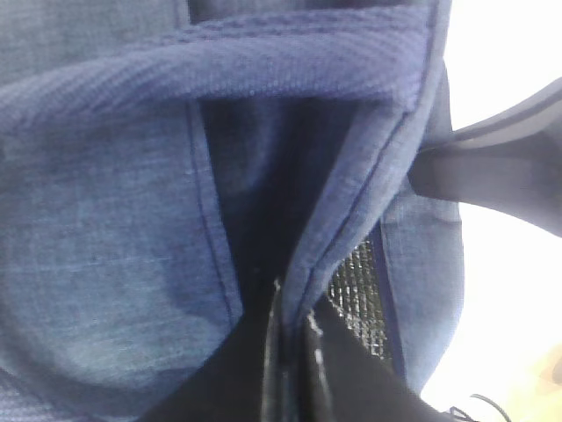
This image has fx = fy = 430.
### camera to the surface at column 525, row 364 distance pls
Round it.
That's 39 cm.

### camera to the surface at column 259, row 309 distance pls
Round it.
That's 10 cm.

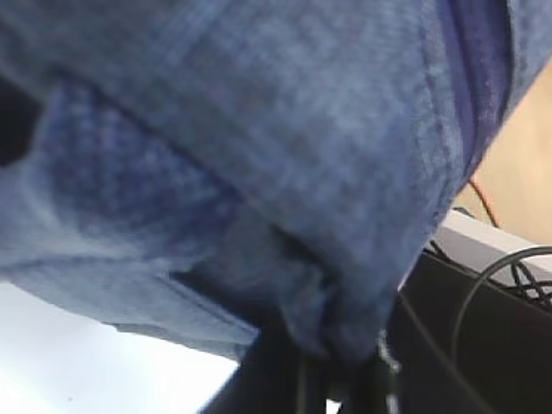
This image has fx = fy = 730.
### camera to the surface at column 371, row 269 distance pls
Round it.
That's 10 cm.

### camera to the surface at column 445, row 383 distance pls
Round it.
That's 9 cm.

